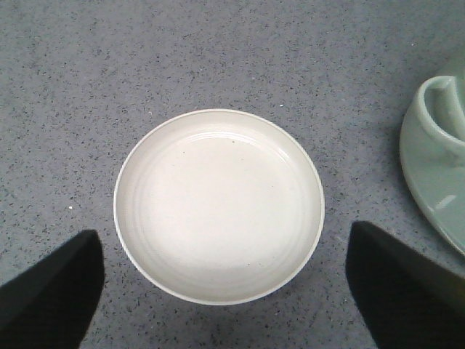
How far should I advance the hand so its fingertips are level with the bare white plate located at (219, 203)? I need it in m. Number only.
0.209
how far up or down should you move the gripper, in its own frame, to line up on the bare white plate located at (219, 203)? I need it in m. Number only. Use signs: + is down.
0.097
